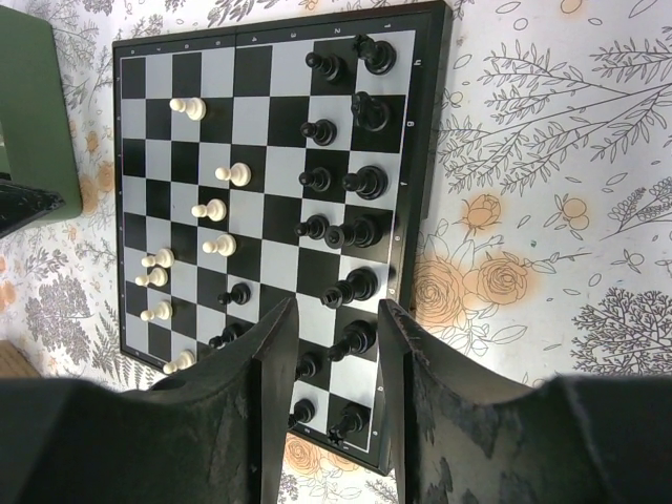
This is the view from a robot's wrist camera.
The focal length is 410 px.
### Assuming grippers parked at each side edge of the image and the closer one picks things up, will the left gripper pick up the floral cloth at (544, 268)?
no

### Starting at the middle of the photo, does the path to the floral cloth at (544, 268) head away from or towards the left border?
away from

